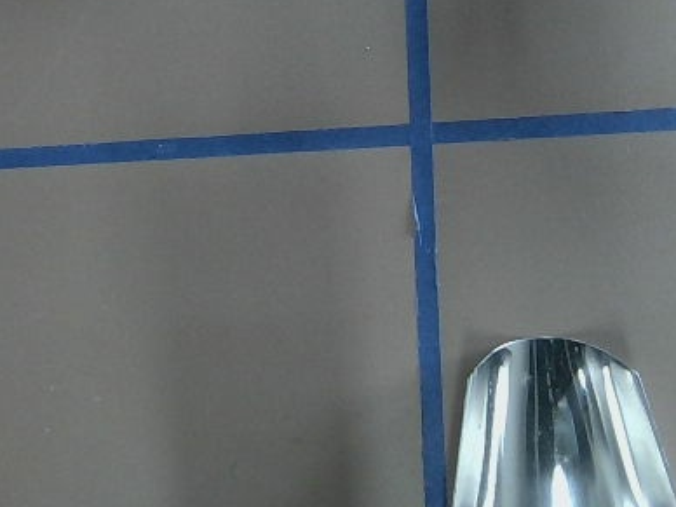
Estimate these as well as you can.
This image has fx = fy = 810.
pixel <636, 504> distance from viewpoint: 335 mm
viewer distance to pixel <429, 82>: 364 mm
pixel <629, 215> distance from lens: 354 mm
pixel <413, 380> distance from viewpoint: 365 mm
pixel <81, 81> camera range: 383 mm
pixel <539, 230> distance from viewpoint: 359 mm
